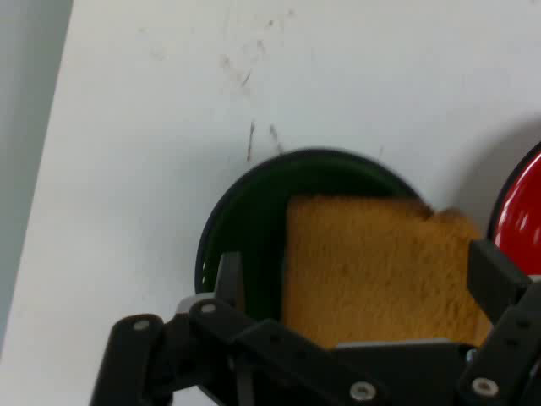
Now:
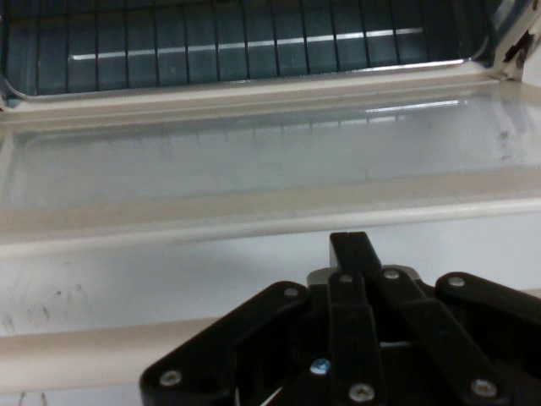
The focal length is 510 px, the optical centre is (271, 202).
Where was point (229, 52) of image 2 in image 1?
out of view
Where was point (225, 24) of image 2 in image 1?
out of view
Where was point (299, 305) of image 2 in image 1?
moved
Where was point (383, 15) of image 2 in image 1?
out of view
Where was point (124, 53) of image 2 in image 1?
out of view
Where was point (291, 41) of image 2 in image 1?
out of view
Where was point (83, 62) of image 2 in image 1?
out of view
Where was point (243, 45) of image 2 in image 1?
out of view
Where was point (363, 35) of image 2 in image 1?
out of view
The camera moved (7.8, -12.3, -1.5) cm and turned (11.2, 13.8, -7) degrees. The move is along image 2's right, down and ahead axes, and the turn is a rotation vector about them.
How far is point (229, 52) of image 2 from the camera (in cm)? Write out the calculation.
Match in image 1: out of view, so can't triangulate
Estimated depth ≈ 43.8 cm
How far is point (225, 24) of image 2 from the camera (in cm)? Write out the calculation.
Match in image 1: out of view, so can't triangulate
Estimated depth ≈ 44.2 cm
